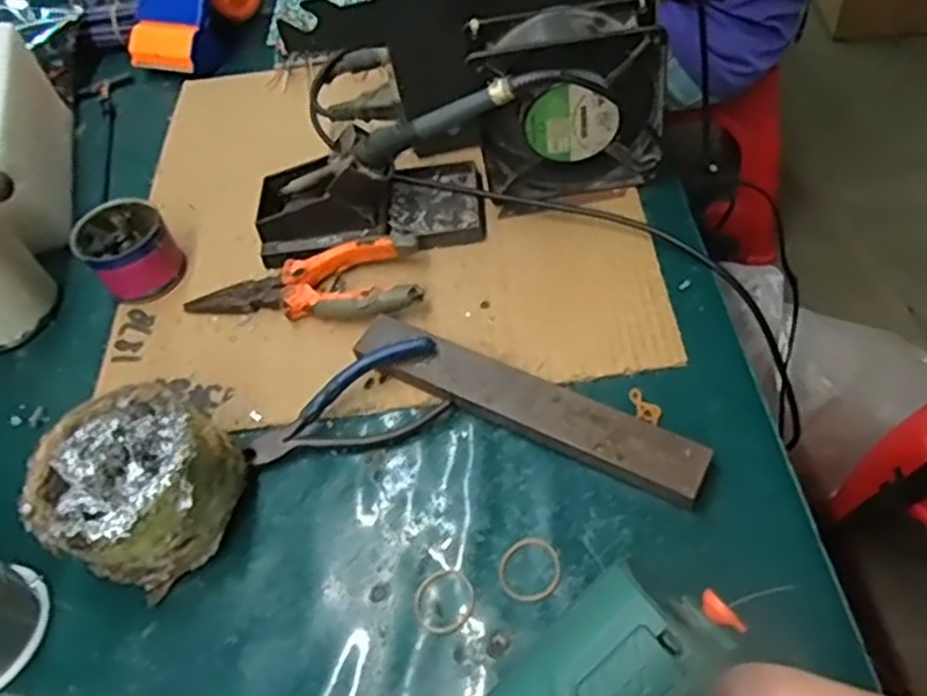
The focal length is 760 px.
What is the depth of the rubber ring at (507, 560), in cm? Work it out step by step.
Edge pixels: (529, 536), (529, 603)
Real span parallel to the image plane ≈ 3.3 cm
Span in pixels = 603 - 536 = 67 px
Depth = focal length × real span / span in pixels = 760 × 3.3 / 67 = 37.4 cm
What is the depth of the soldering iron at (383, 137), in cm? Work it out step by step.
Edge pixels: (283, 187), (514, 92)
Real span parallel to the image plane ≈ 15.7 cm
Span in pixels = √((514 - 283)² + (187 - 92)²) = 250 px
Depth = focal length × real span / span in pixels = 760 × 15.7 / 250 = 47.7 cm
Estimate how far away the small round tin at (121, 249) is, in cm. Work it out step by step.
Edge pixels: (100, 204), (156, 296)
Real span parallel to the image plane ≈ 7.2 cm
Span in pixels = √((156 - 100)² + (296 - 204)²) = 108 px
Depth = focal length × real span / span in pixels = 760 × 7.2 / 108 = 50.7 cm
